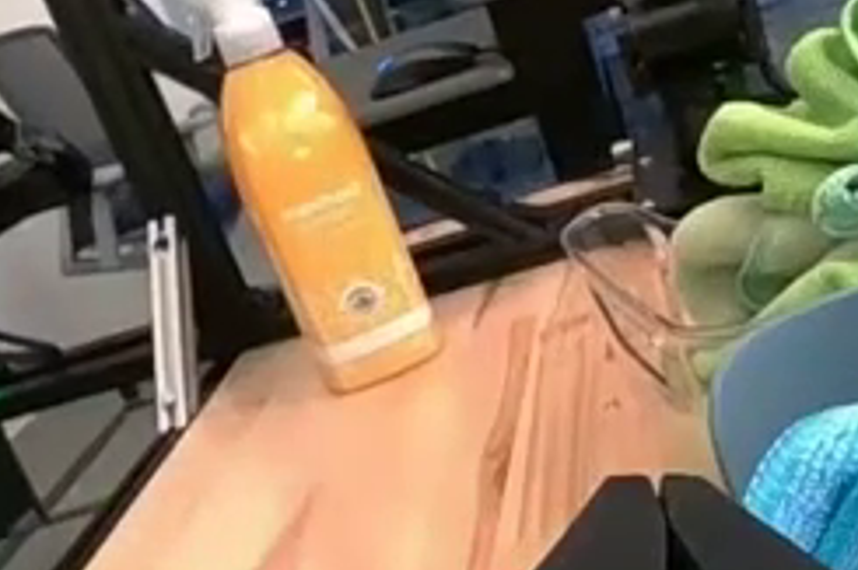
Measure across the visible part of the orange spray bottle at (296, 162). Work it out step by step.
Real size ≈ 7.2 cm
Edges: (240, 186), (360, 137)
Size in pixels = √((360 - 240)² + (186 - 137)²) = 130 px
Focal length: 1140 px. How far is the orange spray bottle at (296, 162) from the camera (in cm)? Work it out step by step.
Distance from the camera = focal length · real size / size in pixels = 1140 · 7.2 / 130 = 63.1 cm
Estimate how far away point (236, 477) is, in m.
0.617
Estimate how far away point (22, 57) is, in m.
3.194
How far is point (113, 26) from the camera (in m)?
0.722
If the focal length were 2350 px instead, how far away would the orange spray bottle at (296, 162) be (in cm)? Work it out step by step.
Distance from the camera = focal length · real size / size in pixels = 2350 · 7.2 / 130 = 130.2 cm
